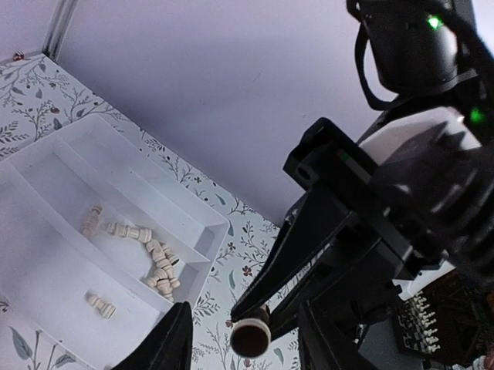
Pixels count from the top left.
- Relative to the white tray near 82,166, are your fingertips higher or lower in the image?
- lower
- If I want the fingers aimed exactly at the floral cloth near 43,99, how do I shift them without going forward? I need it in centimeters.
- left by 32.7 cm / up by 6.6 cm
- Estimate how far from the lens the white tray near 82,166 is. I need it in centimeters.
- 28.7 cm
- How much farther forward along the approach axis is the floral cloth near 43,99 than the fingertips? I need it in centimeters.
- 28.8 cm
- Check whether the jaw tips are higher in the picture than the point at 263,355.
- yes
